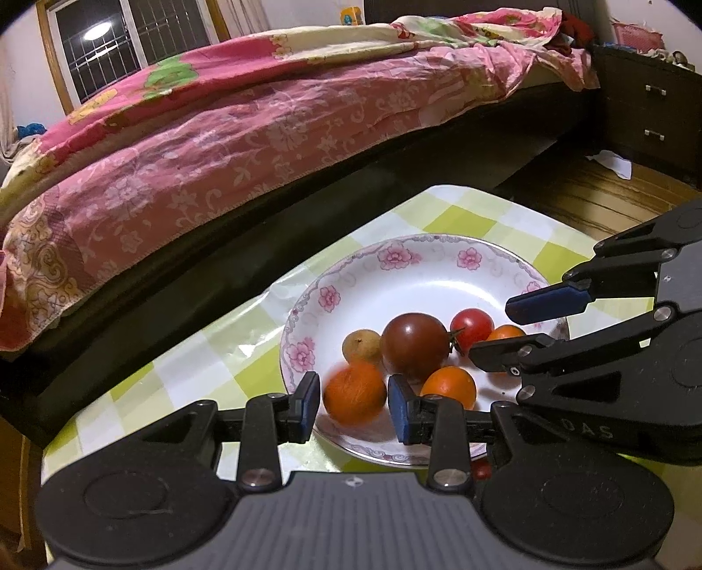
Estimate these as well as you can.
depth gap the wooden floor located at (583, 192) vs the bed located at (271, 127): 50.4 cm
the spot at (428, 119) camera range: 37.0 cm
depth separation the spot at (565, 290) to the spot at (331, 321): 10.0 cm
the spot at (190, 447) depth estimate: 6.5 cm
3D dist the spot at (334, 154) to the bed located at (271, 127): 7.7 cm
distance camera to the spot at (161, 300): 25.5 cm
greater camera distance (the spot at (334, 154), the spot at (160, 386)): The spot at (334, 154)
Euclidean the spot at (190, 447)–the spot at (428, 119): 43.2 cm
